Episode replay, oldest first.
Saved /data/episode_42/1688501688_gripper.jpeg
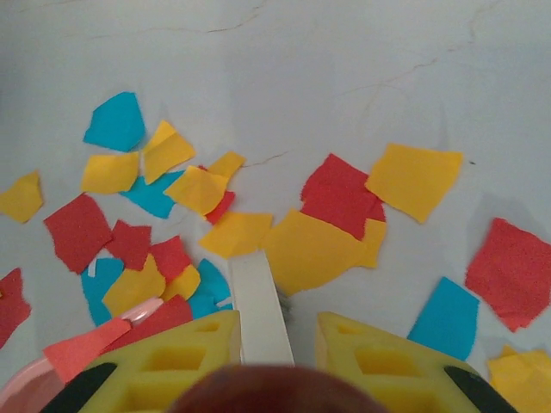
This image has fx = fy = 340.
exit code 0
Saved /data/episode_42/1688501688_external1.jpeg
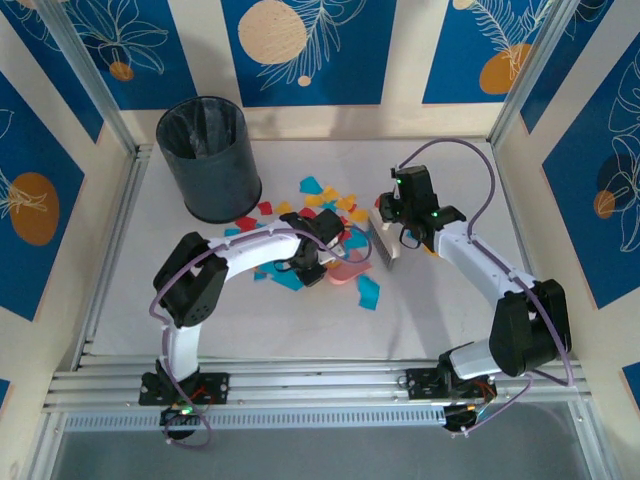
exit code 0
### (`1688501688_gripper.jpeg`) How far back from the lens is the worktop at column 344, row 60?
328 mm

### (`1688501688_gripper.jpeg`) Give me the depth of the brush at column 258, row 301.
164 mm

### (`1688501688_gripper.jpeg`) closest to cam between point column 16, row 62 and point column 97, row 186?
point column 97, row 186

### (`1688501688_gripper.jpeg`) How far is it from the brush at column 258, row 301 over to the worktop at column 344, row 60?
261 mm

